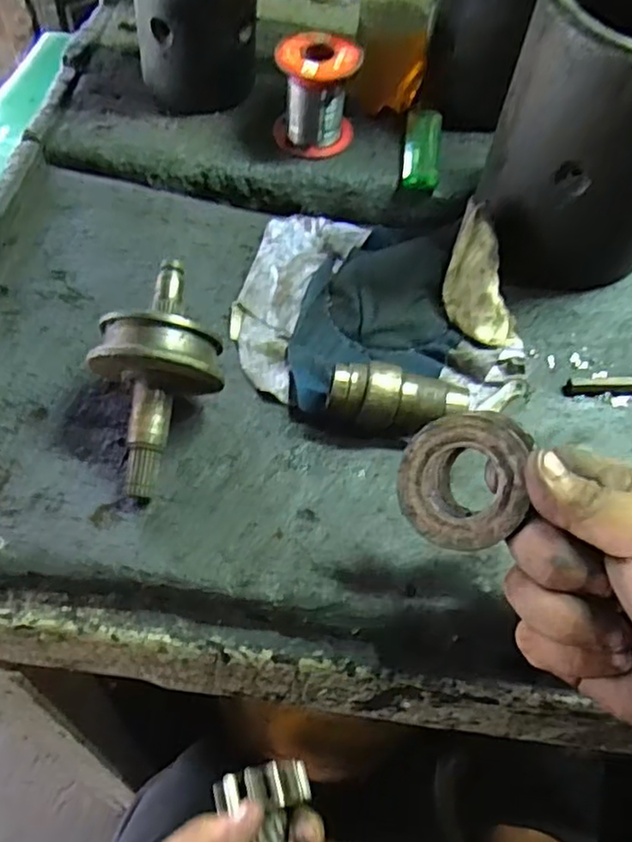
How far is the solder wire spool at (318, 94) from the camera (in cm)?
43.0
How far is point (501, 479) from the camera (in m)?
0.247
